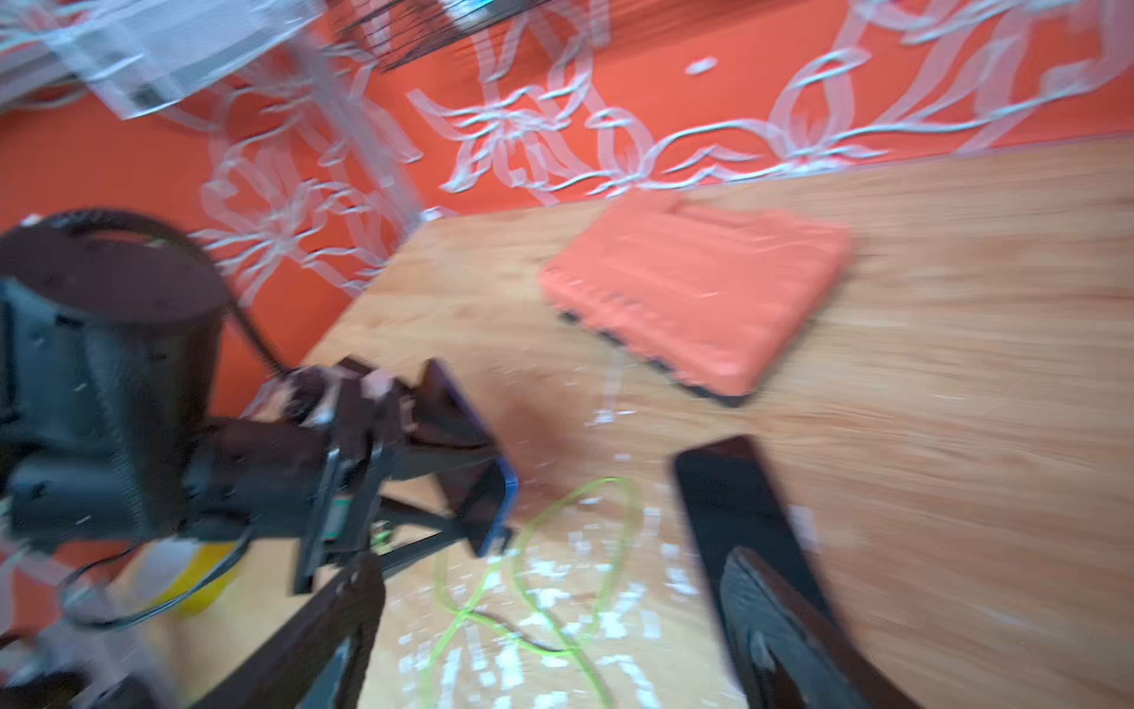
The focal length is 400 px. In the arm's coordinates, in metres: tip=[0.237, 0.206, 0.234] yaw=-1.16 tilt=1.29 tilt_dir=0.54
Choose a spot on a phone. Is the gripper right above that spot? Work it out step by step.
Phone: at (726, 485)
Where the gripper would land: (701, 699)
Gap right in the image ≈ 0.048 m
Gap up in the image ≈ 0.115 m
Image right, in the arm's axes = (cos(yaw), sin(yaw)) = (cos(-1.16), sin(-1.16)) = (0.399, -0.917)
Image up, in the arm's axes = (-sin(yaw), cos(yaw)) = (0.917, 0.399)
Move = gap right × image right + gap up × image up = 0.048 × (0.399, -0.917) + 0.115 × (0.917, 0.399) = (0.125, 0.002) m
New position = tip + move = (0.237, 0.206) + (0.125, 0.002) = (0.362, 0.208) m
Length of the move = √(0.125² + 0.002²) = 0.125 m
Lined up (within 0.02 m)? 0.125 ≥ 0.02, so no
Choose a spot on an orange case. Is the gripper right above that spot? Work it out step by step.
Orange case: at (703, 284)
Where the gripper would land: (701, 699)
Gap right in the image ≈ 0.078 m
Gap up in the image ≈ 0.268 m
Image right, in the arm's axes = (cos(yaw), sin(yaw)) = (cos(-1.16), sin(-1.16)) = (0.399, -0.917)
Image up, in the arm's axes = (-sin(yaw), cos(yaw)) = (0.917, 0.399)
Move = gap right × image right + gap up × image up = 0.078 × (0.399, -0.917) + 0.268 × (0.917, 0.399) = (0.277, 0.035) m
New position = tip + move = (0.237, 0.206) + (0.277, 0.035) = (0.514, 0.241) m
Length of the move = √(0.277² + 0.035²) = 0.279 m
Lined up (within 0.02 m)? 0.279 ≥ 0.02, so no
